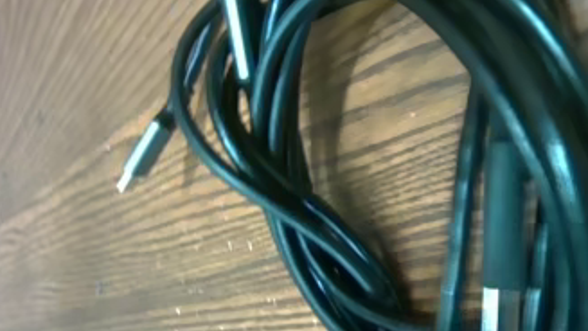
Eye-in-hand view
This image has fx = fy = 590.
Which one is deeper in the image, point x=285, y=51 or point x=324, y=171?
Point x=324, y=171
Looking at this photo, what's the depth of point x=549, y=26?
9.2cm
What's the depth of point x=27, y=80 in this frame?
37.3cm
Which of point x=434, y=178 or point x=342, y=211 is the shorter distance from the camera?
Point x=434, y=178
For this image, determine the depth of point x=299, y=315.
18.7cm
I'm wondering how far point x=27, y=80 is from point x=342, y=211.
27.1cm
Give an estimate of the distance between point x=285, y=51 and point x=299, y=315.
8.8cm
